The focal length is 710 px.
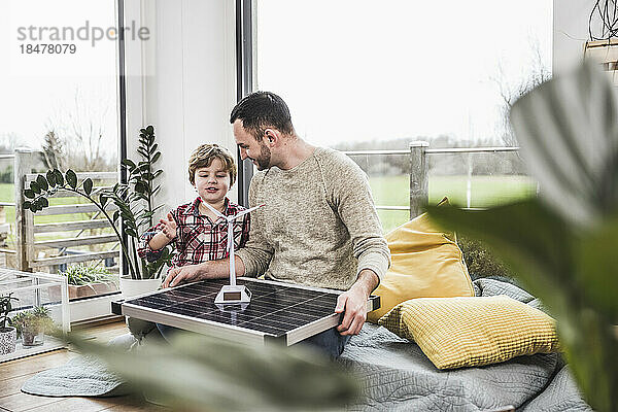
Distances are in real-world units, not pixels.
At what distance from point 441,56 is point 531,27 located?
18.0 inches

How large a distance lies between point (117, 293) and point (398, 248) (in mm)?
1948

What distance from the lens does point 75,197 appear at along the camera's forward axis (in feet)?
13.4

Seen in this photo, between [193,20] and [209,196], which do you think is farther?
[193,20]

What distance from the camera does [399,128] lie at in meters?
3.61

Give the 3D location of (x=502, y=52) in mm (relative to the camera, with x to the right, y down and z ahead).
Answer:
(890, -709, 3260)

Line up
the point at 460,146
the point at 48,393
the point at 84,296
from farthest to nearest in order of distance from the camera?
the point at 84,296, the point at 460,146, the point at 48,393

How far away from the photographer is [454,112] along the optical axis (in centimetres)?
341

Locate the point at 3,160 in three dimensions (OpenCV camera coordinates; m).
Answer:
(-1.62, -0.24, 3.76)

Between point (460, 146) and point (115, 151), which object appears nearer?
point (460, 146)

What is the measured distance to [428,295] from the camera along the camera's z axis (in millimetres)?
2744

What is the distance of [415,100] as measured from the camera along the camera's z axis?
3547 millimetres

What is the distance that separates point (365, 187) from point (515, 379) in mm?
758

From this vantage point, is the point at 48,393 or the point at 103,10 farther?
the point at 103,10

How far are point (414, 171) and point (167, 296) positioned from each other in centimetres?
173

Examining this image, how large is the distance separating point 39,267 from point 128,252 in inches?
20.1

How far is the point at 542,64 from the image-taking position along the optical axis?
10.4 ft

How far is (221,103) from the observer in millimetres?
4250

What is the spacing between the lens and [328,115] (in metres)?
3.87

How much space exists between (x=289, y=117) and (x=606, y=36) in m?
1.40

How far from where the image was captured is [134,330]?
2979mm

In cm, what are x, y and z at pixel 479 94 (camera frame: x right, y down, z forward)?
(80, -53, 333)

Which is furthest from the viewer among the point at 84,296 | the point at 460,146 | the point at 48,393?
the point at 84,296
